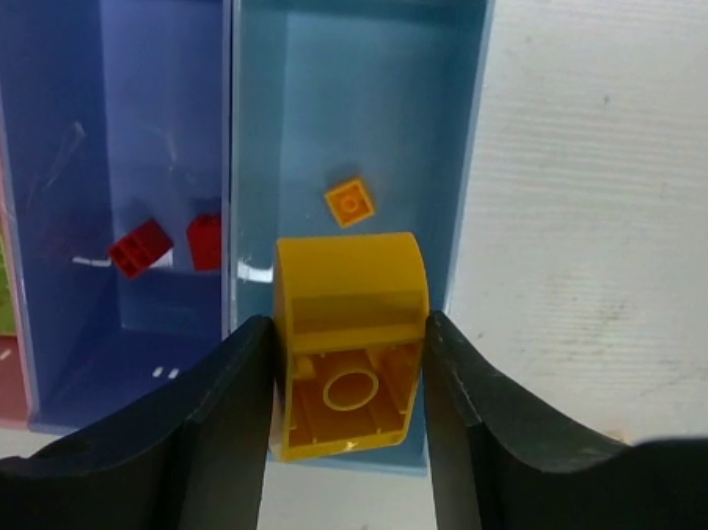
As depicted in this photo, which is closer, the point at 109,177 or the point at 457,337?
the point at 457,337

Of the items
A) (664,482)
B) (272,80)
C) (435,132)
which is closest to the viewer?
(664,482)

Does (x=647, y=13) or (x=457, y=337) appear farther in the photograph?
(x=647, y=13)

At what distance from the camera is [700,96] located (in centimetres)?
24.2

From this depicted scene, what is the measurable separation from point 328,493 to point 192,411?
0.26 m

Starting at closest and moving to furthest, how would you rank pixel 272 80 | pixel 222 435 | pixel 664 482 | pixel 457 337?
pixel 664 482
pixel 222 435
pixel 457 337
pixel 272 80

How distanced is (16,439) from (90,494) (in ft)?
1.08

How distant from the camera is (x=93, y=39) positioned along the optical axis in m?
0.24

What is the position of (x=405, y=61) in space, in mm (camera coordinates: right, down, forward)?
(21, -81, 243)

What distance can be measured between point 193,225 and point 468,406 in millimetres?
196

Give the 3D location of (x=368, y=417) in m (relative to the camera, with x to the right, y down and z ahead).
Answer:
(0.003, 0.037, 0.150)

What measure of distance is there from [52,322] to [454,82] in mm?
177

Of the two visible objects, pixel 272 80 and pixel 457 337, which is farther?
pixel 272 80

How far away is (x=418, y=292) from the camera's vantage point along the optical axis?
0.443ft

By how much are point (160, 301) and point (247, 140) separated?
12.0cm

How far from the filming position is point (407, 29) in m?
0.24

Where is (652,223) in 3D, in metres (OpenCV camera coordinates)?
(0.129, -0.018, 0.263)

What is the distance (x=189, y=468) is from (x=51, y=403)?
19.3 cm

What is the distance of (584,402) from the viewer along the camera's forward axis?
29.7 cm

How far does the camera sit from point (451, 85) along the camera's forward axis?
0.24 m

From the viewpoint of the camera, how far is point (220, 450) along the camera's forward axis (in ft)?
0.29

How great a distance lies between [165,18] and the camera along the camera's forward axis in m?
0.24

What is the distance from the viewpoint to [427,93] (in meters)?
0.25
